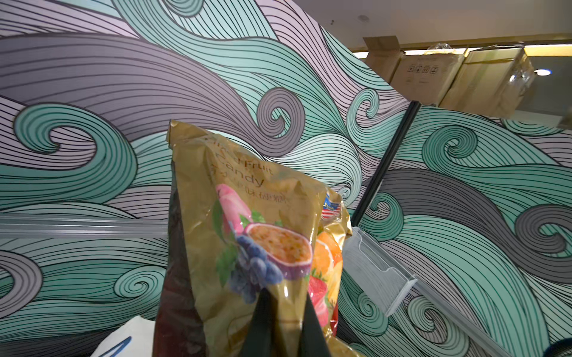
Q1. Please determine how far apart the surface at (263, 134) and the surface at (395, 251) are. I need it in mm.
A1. Around 651mm.

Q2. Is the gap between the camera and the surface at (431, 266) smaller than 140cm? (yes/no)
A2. Yes.

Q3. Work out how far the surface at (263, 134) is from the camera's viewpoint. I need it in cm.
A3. About 53.7cm from the camera.

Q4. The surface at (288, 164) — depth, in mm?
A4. 619mm, roughly.

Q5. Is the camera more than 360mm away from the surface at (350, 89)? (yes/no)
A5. Yes.

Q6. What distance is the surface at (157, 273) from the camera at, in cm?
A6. 56.7cm, roughly.

